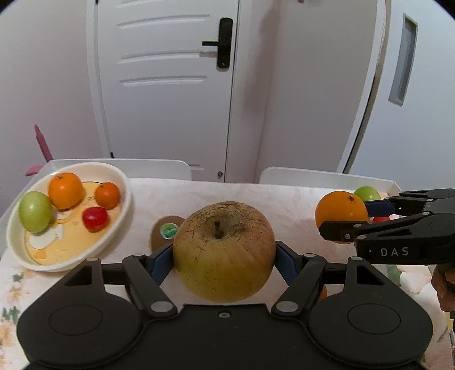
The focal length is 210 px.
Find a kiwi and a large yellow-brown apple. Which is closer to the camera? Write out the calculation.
Kiwi: pixel (165, 230), depth ≈ 20.6 cm
Large yellow-brown apple: pixel (225, 242), depth ≈ 11.7 cm
Compare the depths: 11.7 < 20.6
Closer: large yellow-brown apple
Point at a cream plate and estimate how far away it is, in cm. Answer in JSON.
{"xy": [125, 205], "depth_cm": 23.1}
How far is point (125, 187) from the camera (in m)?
0.258
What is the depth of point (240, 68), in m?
0.941
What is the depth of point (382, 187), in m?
0.327
